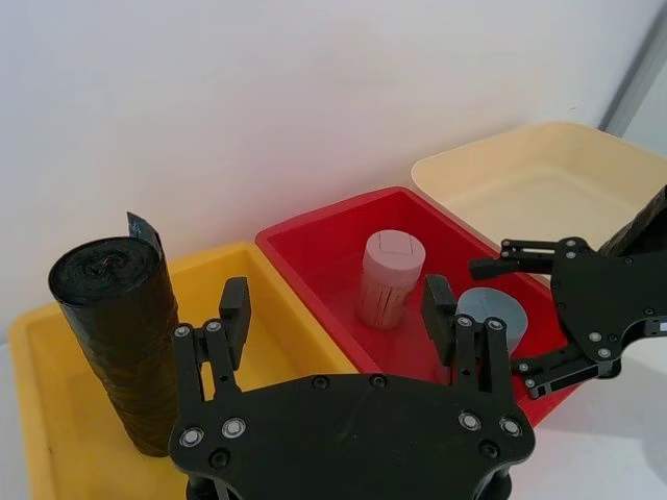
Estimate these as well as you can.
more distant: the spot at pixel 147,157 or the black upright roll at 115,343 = the spot at pixel 147,157
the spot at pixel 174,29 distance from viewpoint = 294 millimeters
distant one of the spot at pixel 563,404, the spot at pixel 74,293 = the spot at pixel 563,404
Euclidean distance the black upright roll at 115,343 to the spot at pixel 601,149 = 667 millimeters
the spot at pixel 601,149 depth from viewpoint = 595 millimeters
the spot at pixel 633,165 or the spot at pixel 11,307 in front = the spot at pixel 11,307
